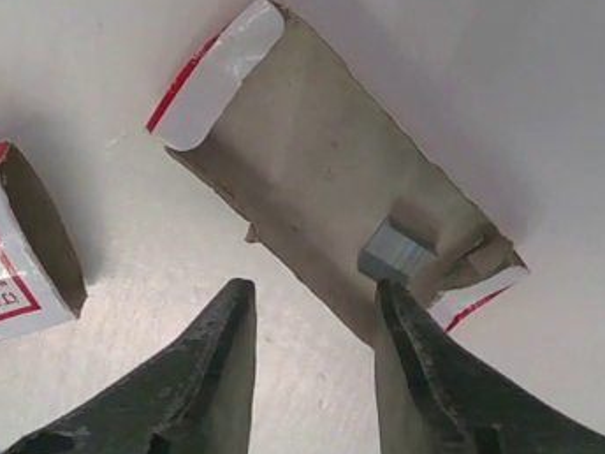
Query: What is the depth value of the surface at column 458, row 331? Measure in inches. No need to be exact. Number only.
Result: 7
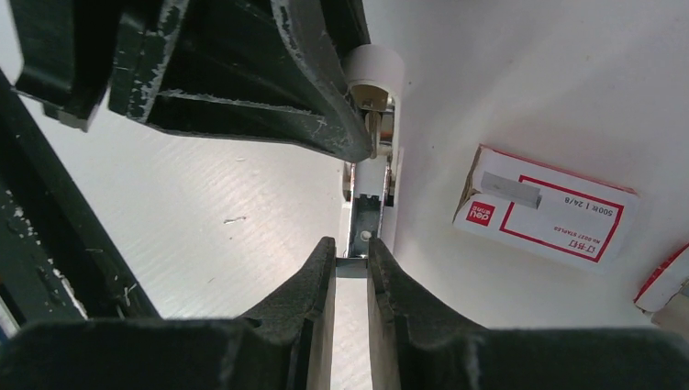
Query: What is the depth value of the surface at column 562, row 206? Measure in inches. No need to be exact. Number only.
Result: 6
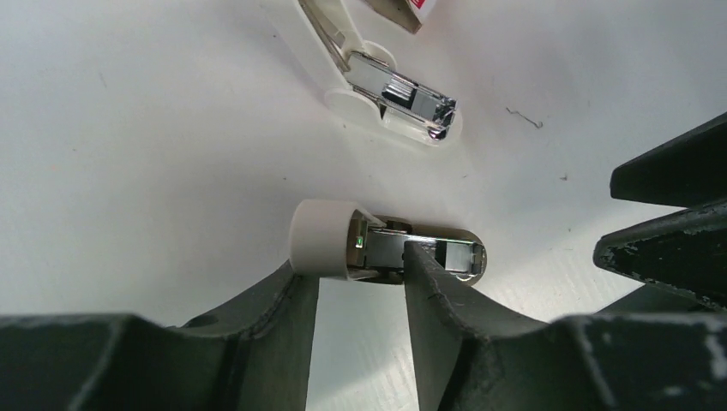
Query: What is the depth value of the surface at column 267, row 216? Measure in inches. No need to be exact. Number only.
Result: 6
